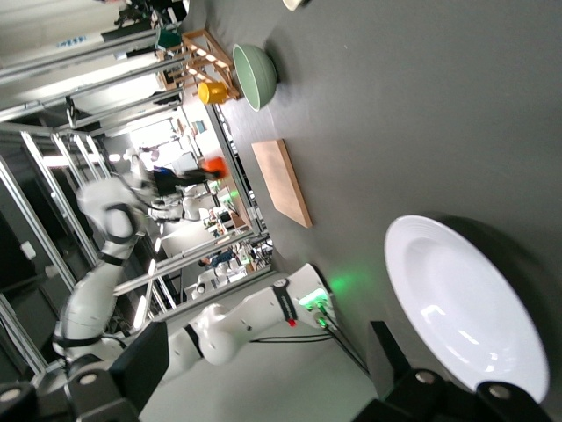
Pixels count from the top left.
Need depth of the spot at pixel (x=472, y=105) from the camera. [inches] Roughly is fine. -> Close to 11 in.
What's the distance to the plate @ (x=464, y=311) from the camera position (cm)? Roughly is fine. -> Approximately 39 cm.
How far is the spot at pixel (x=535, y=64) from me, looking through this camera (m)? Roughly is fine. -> About 0.22 m.
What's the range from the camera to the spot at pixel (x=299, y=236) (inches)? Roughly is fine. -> 42 in or so.
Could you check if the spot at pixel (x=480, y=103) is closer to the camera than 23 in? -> yes
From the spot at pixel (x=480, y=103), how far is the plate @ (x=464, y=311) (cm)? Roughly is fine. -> approx 24 cm
